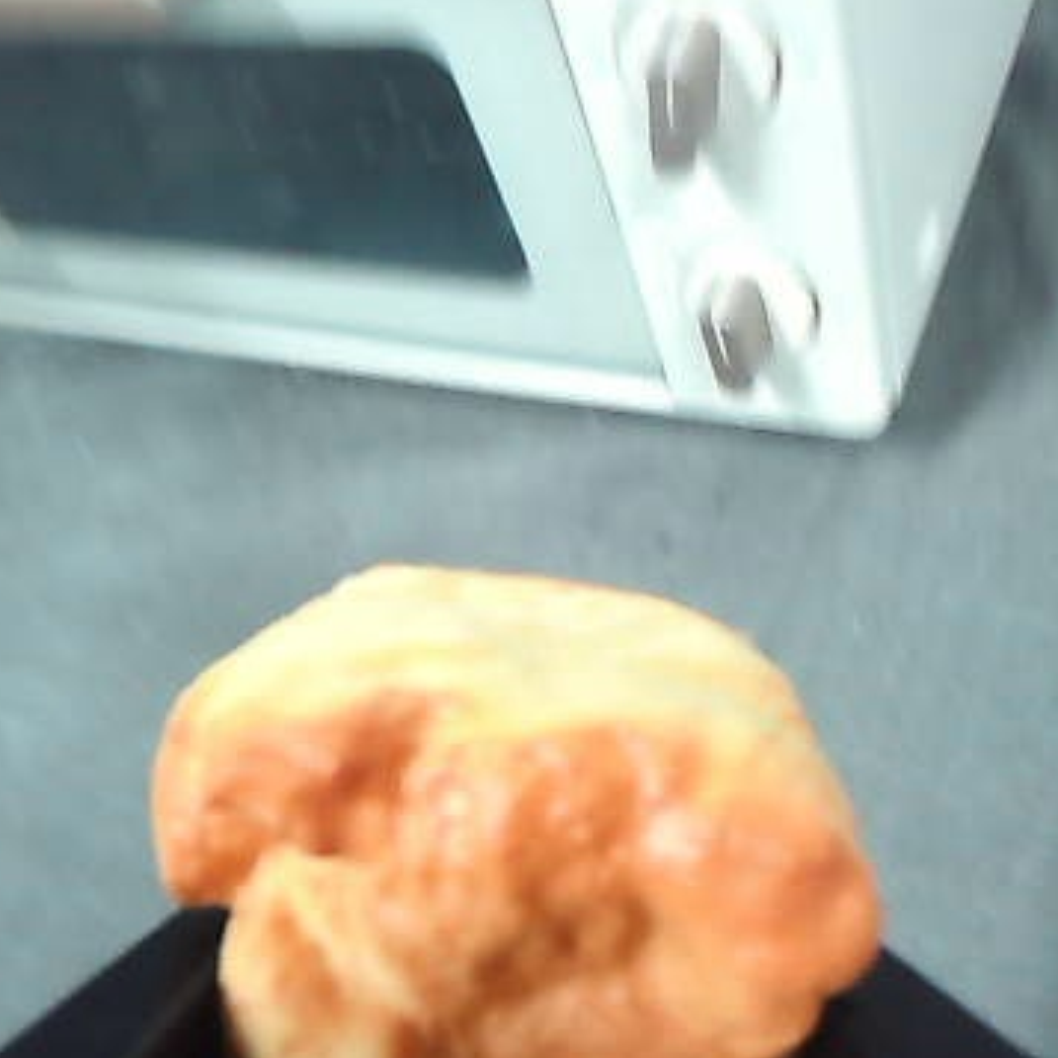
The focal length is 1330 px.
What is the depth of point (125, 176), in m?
0.434
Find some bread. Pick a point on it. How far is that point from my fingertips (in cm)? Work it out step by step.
Where the fingertips would meet: pixel (508, 894), depth ≈ 12.3 cm
Bread: pixel (520, 878), depth ≈ 8.1 cm
Ahead = object depth - fingertip depth = 8.1 - 12.3 = -4.2 cm
Right of the fingertips ≈ 0.0 cm
Down from the fingertips ≈ -1.1 cm
Total distance = √(ahead² + right² + down²) = √((-4.2)² + 0.0² + (-1.1)²) = 4.3 cm
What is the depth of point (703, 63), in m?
0.279
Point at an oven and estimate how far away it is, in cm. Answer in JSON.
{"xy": [419, 134], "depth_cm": 35.3}
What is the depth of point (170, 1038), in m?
0.090
